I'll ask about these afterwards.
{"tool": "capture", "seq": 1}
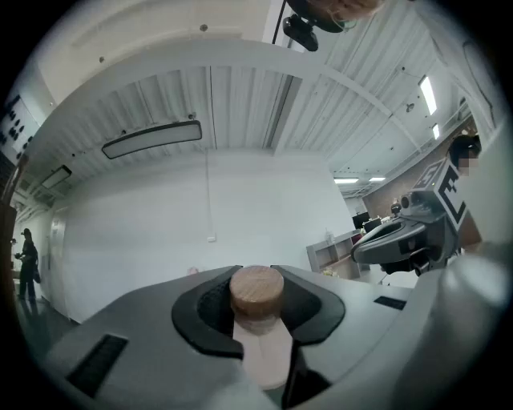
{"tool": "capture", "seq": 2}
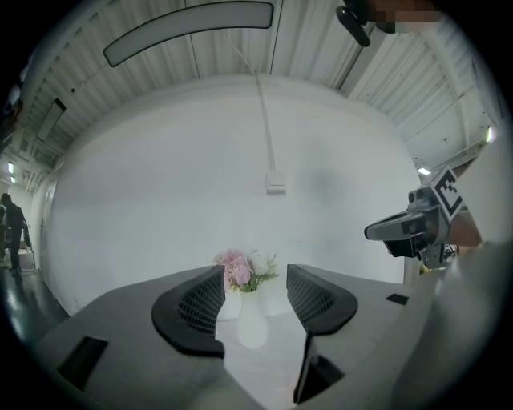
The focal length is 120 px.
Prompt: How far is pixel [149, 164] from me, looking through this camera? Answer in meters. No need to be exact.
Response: 0.6 m

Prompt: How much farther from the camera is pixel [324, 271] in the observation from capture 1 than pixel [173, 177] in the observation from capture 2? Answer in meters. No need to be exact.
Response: 0.5 m

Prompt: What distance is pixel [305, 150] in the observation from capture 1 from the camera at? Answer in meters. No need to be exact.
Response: 2.0 m

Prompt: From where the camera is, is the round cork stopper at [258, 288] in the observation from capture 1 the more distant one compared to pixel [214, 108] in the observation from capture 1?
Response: no

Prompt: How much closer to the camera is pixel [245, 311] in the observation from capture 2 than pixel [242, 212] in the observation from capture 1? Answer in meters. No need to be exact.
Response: 1.1 m

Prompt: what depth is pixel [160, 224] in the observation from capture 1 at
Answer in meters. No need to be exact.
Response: 1.2 m

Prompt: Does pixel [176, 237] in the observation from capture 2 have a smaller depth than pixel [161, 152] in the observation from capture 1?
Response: yes

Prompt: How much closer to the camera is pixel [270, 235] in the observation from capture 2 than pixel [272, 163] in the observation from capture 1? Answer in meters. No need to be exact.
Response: 1.2 m

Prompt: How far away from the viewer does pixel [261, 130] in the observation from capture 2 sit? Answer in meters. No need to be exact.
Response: 0.6 m

